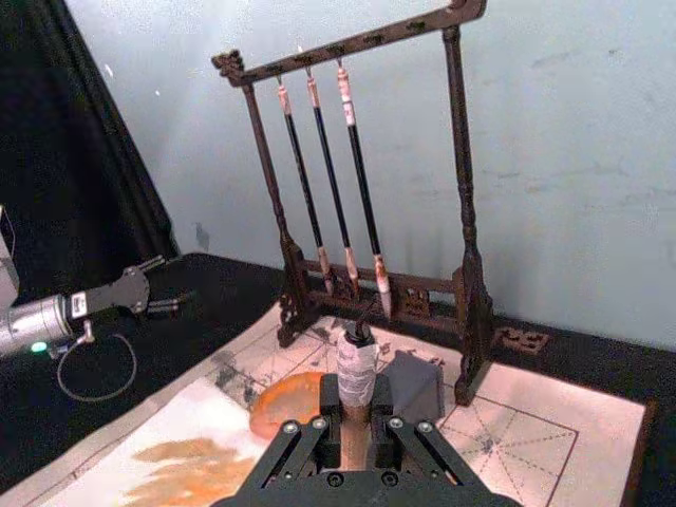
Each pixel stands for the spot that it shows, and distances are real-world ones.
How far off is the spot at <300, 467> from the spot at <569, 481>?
29.4 centimeters

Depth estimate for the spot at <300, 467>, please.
11.5 centimeters

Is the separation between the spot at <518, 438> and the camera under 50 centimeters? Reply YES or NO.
YES

